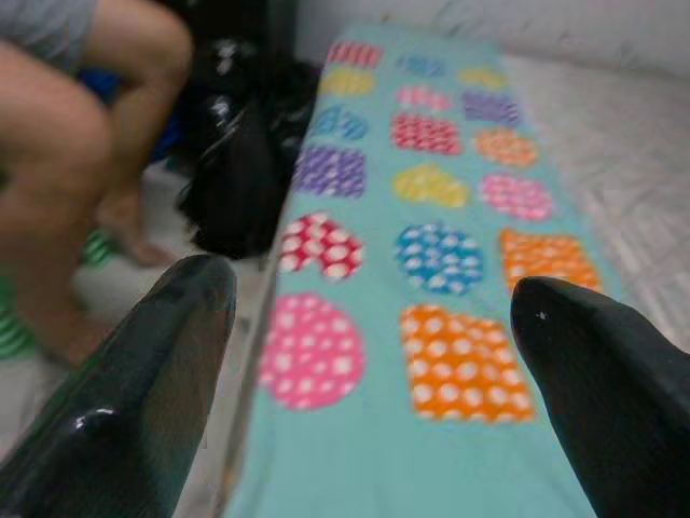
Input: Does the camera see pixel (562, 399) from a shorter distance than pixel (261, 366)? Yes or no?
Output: yes
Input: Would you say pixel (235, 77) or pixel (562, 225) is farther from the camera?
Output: pixel (235, 77)
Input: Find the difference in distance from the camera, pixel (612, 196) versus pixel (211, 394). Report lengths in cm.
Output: 68.1 centimetres
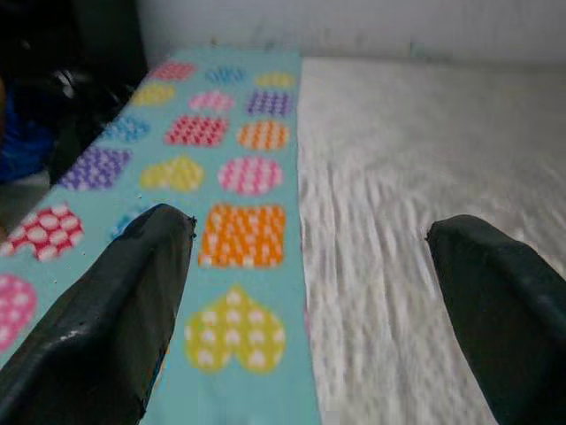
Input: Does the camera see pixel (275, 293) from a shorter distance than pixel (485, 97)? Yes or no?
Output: yes
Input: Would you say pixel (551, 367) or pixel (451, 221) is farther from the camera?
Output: pixel (451, 221)
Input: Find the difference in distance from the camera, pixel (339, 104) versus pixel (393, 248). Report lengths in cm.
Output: 39.4 centimetres
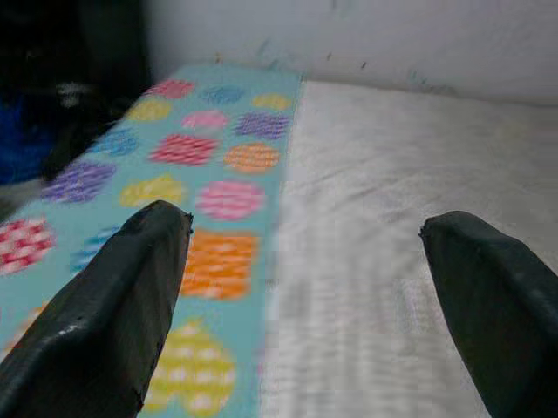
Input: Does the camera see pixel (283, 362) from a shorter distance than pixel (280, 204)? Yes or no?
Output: yes
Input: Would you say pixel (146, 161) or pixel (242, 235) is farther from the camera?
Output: pixel (146, 161)
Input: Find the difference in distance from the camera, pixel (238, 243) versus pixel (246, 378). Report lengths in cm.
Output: 17.2 centimetres
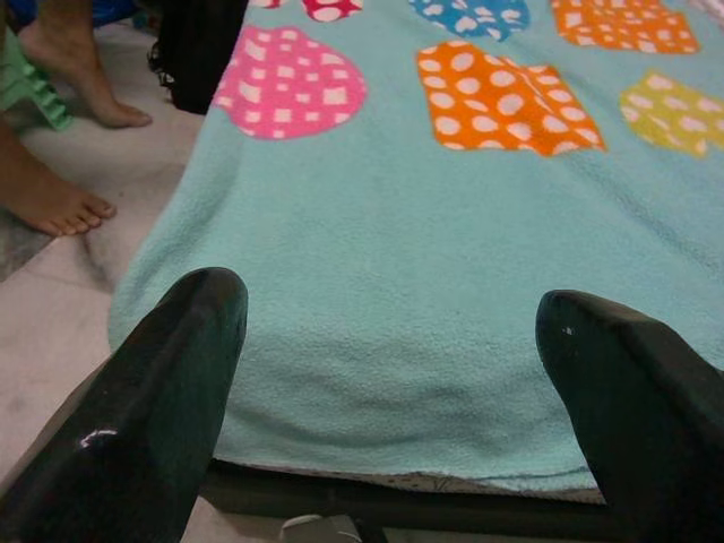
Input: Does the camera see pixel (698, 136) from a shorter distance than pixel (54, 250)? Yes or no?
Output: yes
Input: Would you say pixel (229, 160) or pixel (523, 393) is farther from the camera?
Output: pixel (229, 160)
